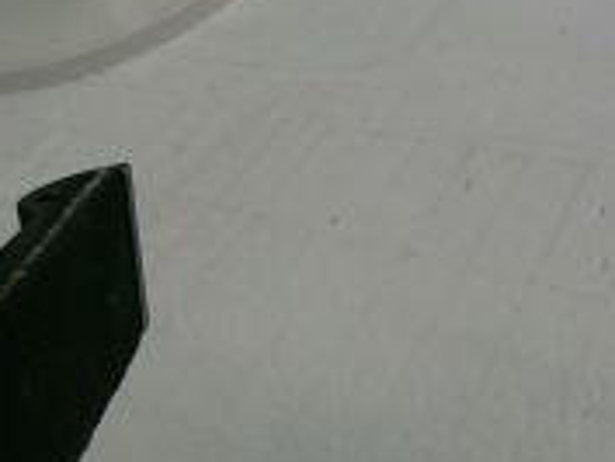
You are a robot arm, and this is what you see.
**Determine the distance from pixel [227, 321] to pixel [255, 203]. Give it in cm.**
5.1 cm

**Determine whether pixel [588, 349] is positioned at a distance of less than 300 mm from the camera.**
yes

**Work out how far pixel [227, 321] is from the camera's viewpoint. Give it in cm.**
22.5 cm

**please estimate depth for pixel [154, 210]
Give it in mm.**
277 mm

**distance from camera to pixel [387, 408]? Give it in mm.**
187 mm

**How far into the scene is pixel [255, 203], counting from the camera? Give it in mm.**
262 mm

